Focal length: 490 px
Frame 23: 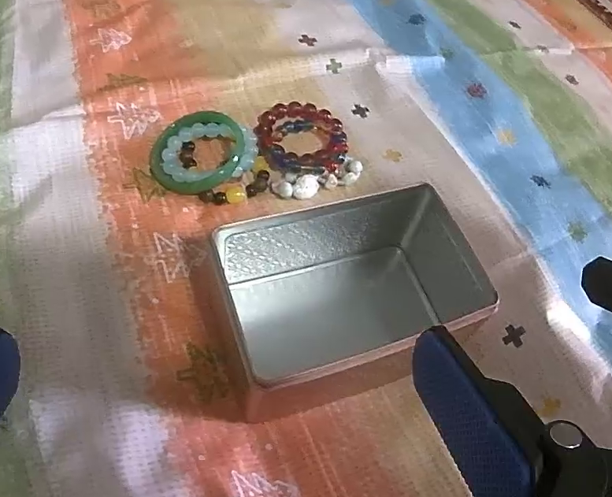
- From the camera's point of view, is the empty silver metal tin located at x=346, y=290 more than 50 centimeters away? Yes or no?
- no
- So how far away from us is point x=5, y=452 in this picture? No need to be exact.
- 21 centimeters
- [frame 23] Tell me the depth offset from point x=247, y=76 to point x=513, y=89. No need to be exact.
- 7 centimeters
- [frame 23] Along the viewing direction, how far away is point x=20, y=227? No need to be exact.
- 29 centimeters
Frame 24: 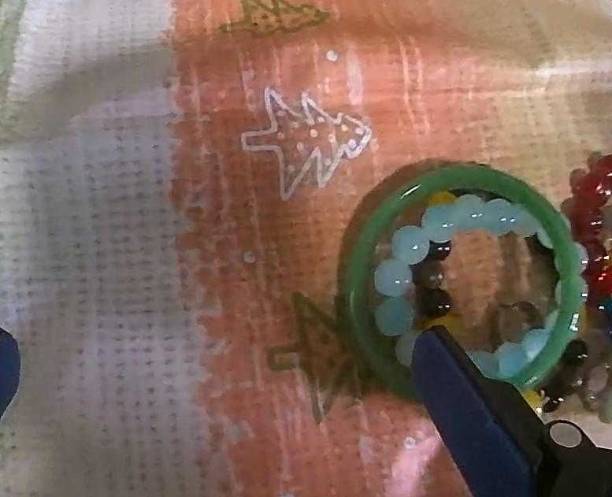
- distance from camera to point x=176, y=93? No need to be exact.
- 15 centimeters
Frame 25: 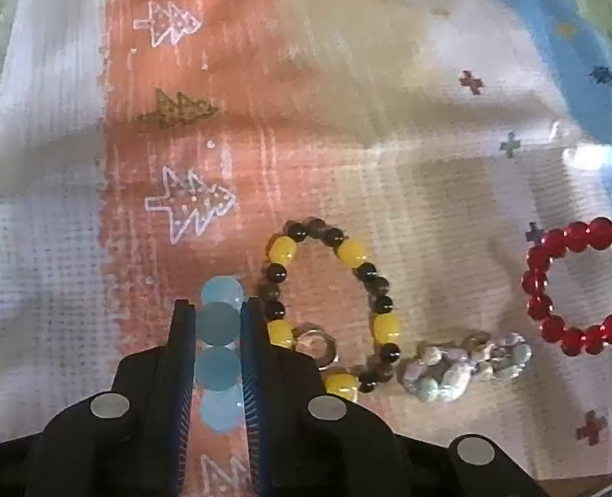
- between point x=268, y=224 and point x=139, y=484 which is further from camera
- point x=268, y=224
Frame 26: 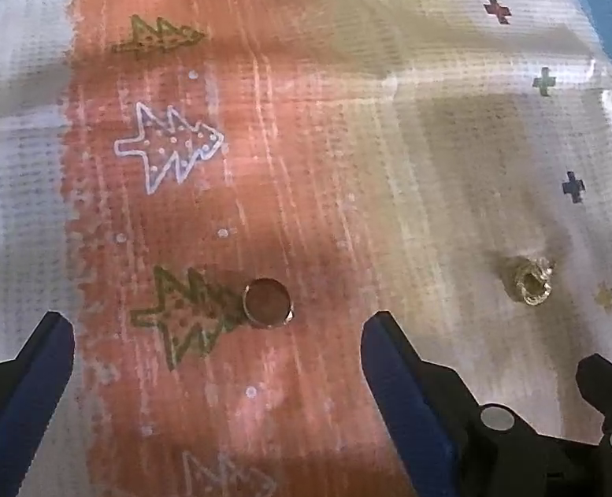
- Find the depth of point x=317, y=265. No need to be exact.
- 19 centimeters
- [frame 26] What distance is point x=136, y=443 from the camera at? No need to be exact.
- 15 centimeters
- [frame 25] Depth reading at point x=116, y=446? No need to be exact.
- 7 centimeters
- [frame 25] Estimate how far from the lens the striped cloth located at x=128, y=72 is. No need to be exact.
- 25 centimeters
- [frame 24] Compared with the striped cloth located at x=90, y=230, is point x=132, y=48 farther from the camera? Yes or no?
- yes
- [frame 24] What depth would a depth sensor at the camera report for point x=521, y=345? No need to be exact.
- 14 centimeters
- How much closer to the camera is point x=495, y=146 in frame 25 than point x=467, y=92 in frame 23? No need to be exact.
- 18 centimeters
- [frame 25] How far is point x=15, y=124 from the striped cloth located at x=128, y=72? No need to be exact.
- 7 centimeters
